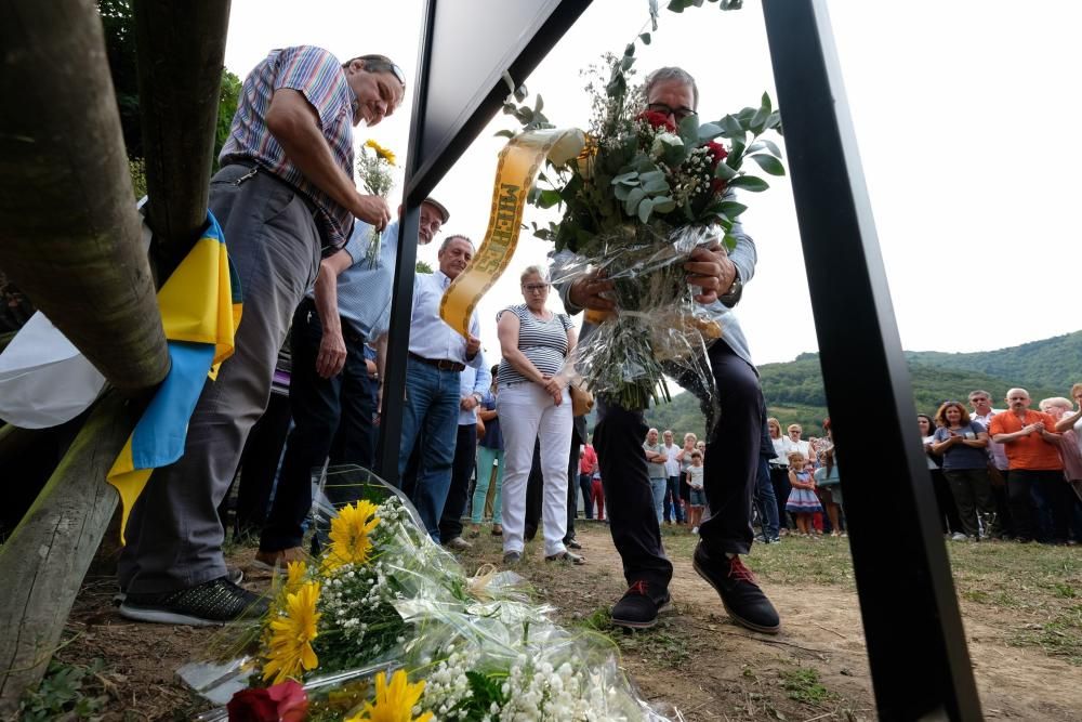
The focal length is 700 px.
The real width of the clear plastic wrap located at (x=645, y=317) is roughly 0.5 metres.
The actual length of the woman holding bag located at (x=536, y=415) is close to 1.4 metres.
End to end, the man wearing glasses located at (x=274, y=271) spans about 1.5 metres.
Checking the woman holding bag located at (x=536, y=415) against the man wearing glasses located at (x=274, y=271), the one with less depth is the man wearing glasses.
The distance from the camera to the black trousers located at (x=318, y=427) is 2.5 metres.
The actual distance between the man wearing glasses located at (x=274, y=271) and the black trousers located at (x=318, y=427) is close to 0.8 metres.
